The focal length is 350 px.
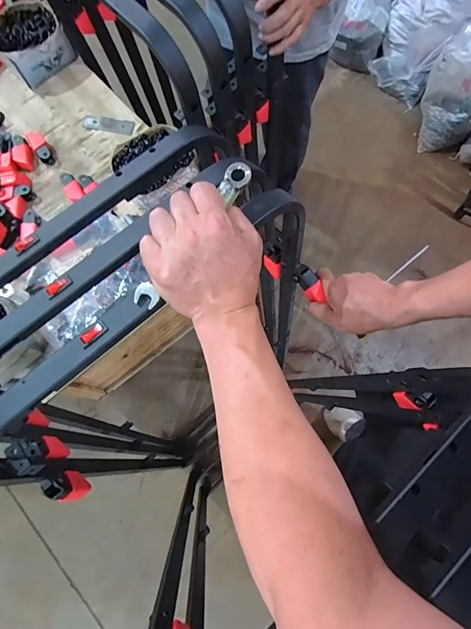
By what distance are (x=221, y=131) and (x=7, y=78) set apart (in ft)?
2.065

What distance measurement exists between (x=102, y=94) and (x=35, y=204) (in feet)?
1.070

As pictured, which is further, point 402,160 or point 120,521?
point 402,160

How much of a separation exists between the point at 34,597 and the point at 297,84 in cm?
197.1

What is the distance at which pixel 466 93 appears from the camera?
1530mm

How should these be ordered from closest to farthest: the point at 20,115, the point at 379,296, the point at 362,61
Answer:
the point at 379,296
the point at 20,115
the point at 362,61

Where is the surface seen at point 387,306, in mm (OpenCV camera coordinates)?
(205, -10, 481)

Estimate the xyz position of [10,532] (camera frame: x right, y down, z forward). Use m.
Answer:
(-0.882, 0.851, 1.369)

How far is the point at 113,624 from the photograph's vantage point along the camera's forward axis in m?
1.194

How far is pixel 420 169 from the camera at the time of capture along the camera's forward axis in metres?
1.652

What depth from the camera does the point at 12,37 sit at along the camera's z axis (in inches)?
31.18

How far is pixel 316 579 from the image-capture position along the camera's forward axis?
0.215 m

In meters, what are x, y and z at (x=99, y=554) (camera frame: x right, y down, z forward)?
(-0.475, 0.838, 1.232)

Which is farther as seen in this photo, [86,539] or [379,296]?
[86,539]

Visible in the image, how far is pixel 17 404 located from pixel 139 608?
1286 mm

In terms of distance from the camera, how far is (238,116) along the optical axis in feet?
2.137

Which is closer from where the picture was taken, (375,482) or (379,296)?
(379,296)

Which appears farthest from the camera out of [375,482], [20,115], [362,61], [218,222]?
[362,61]

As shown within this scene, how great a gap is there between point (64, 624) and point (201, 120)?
1569 millimetres

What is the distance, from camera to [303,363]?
142.1 centimetres

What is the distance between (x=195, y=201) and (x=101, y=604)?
1.462m

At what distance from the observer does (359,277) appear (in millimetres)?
533

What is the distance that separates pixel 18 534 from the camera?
1385mm
